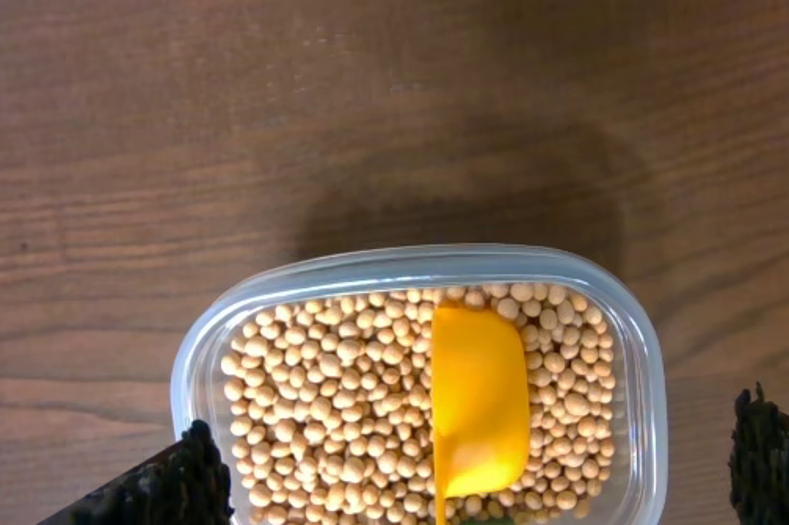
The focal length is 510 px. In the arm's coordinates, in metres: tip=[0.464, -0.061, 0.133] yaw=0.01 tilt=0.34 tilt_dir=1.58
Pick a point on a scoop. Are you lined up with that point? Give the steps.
Scoop: at (479, 365)
Spot straight below the gripper: (463, 369)
Gap right in the image ~ 0.005 m
Gap up in the image ~ 0.001 m
Image right, in the arm's axes = (cos(yaw), sin(yaw)) = (cos(0.01), sin(0.01)) = (1.000, 0.010)
Image up, in the arm's axes = (-sin(yaw), cos(yaw)) = (-0.010, 1.000)
Move = gap right * image right + gap up * image up = 0.005 * (1.000, 0.010) + 0.001 * (-0.010, 1.000) = (0.005, 0.001) m
Target = tip + move = (0.464, -0.061) + (0.005, 0.001) = (0.469, -0.060) m
Length of the move = sqrt(0.005**2 + 0.001**2) = 0.005 m
Lined up (within 0.02 m)? 0.005 < 0.02, so yes
